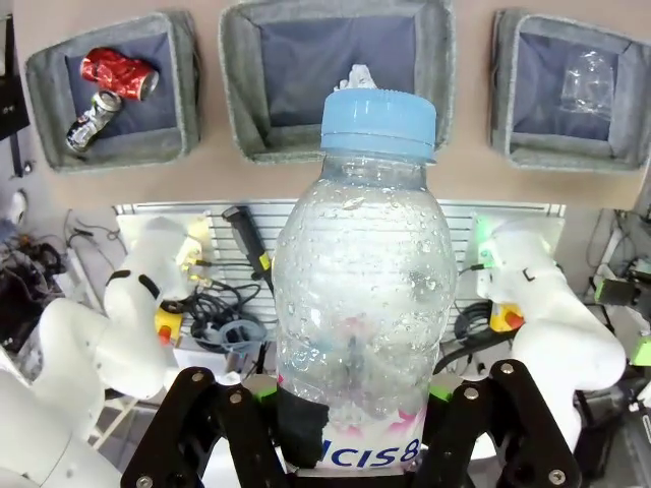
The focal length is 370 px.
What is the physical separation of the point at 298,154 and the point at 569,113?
436 millimetres

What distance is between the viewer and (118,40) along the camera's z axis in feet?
1.43

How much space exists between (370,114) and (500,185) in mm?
557

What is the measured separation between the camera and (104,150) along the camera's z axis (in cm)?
54.6

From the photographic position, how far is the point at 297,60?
46.7 centimetres

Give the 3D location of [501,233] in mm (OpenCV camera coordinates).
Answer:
(381, -37, 753)

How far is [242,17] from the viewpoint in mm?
414

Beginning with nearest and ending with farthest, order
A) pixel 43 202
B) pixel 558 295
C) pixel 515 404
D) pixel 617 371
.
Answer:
1. pixel 515 404
2. pixel 617 371
3. pixel 558 295
4. pixel 43 202

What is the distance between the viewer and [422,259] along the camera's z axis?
93mm

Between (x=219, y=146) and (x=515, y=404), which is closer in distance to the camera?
(x=515, y=404)

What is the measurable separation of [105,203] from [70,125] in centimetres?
16.9

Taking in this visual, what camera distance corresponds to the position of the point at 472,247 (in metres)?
0.80

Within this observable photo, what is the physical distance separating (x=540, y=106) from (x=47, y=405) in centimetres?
81.0

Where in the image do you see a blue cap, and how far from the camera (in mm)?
[379,124], 91 mm

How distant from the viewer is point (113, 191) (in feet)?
1.97

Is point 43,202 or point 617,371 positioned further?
point 43,202

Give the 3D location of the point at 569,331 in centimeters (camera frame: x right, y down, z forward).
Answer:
(37.4, 12.8, 48.1)

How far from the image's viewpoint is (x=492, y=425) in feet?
0.34
